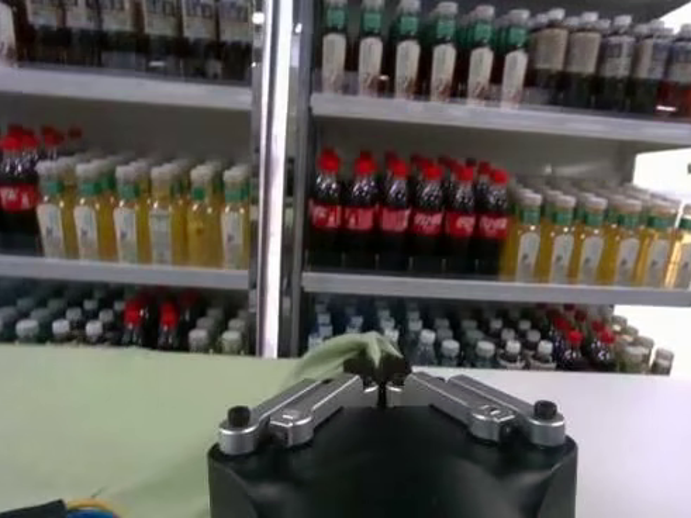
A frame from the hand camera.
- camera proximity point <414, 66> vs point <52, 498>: Point <52, 498>.
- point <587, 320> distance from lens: 113.8 cm.
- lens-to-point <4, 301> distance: 111.8 cm.
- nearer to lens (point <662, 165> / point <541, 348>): Point <541, 348>.
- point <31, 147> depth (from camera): 97.0 cm.
